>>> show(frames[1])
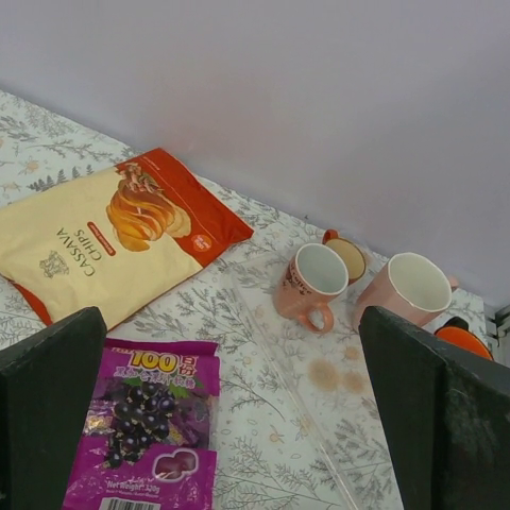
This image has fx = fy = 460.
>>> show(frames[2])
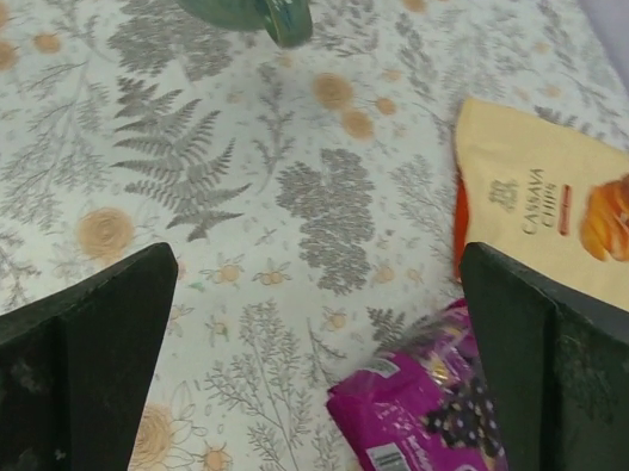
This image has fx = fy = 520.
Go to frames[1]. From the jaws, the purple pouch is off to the left as seen in the photo.
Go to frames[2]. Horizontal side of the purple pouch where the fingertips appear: left
